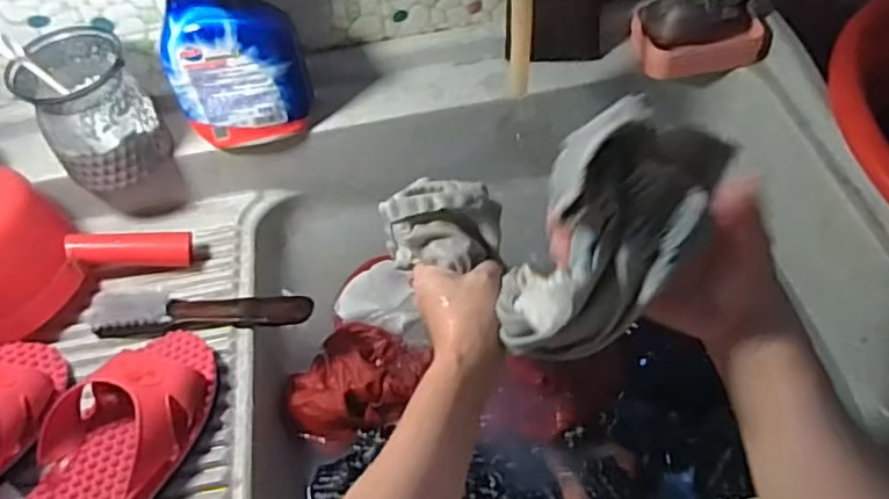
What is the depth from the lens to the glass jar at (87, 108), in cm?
67.8
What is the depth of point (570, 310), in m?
0.434
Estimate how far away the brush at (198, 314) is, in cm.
65.8
